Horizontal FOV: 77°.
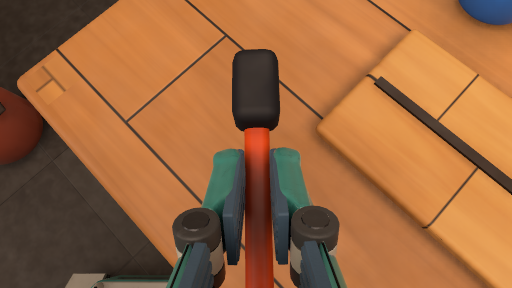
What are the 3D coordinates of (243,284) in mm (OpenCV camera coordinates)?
(-9, 104, 237)

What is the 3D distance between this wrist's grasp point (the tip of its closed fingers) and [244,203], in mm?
10

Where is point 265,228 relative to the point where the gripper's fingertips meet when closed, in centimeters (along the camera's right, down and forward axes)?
(0.4, 1.7, 0.3)

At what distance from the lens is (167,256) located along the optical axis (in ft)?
0.808

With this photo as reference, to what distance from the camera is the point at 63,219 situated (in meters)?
1.175

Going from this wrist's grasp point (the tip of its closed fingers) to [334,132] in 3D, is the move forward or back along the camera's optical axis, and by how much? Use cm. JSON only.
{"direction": "forward", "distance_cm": 11.7}

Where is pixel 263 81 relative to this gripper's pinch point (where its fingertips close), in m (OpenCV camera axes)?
(0.003, -0.047, 0.009)

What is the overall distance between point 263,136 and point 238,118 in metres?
0.015

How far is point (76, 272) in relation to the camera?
112.3 centimetres

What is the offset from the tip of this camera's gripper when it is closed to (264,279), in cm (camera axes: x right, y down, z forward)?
(0.3, 3.6, -0.3)

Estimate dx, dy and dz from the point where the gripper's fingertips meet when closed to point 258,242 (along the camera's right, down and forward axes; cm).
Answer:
(0.1, 2.2, 0.1)

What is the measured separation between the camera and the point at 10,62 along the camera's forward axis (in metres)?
1.367

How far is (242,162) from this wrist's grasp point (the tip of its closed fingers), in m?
0.013

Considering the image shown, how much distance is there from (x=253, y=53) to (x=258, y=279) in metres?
0.099

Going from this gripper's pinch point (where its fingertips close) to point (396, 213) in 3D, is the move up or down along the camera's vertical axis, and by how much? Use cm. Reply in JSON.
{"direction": "down", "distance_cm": 3.4}

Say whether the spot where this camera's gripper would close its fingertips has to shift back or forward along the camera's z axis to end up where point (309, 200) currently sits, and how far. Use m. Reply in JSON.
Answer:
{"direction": "back", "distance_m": 0.017}

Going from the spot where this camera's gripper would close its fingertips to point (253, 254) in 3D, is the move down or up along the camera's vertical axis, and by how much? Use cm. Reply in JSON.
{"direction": "down", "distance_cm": 2.7}

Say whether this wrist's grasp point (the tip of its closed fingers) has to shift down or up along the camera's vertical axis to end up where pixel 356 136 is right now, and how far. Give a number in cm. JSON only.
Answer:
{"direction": "up", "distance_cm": 2.5}

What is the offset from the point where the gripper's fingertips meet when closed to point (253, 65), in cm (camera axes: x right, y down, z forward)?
(-0.2, -5.5, 1.1)
